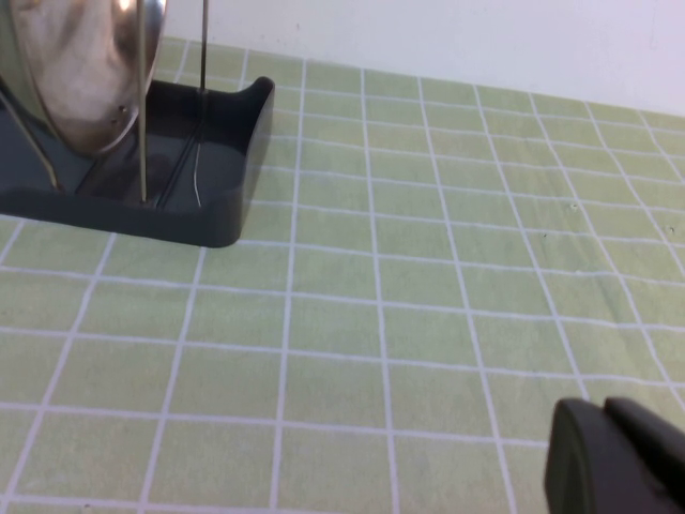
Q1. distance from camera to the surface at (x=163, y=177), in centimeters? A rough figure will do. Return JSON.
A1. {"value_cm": 43}

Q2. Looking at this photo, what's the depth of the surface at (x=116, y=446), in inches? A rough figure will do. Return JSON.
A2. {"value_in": 11}

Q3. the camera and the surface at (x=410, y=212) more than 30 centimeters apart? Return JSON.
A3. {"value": true}

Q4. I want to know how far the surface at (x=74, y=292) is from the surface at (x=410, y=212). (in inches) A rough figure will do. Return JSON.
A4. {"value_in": 9}

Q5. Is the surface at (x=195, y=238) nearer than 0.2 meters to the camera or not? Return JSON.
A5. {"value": false}

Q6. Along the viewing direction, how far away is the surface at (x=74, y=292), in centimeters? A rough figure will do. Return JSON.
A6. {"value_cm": 34}

